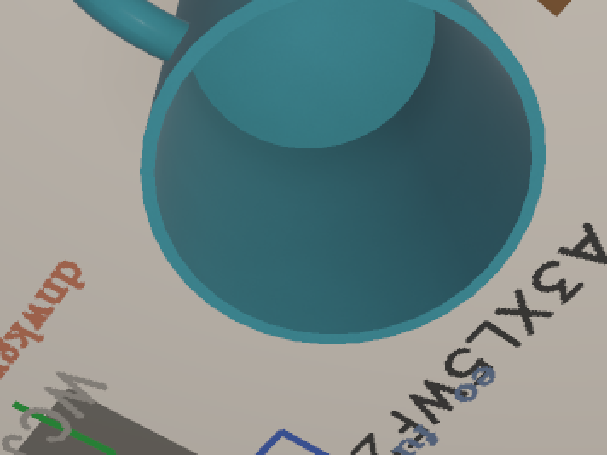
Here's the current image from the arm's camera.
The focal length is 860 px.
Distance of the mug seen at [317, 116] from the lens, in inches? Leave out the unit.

11.5

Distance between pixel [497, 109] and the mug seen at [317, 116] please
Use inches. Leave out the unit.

3.6

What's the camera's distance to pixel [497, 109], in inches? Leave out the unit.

8.3

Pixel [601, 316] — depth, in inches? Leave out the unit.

13.6

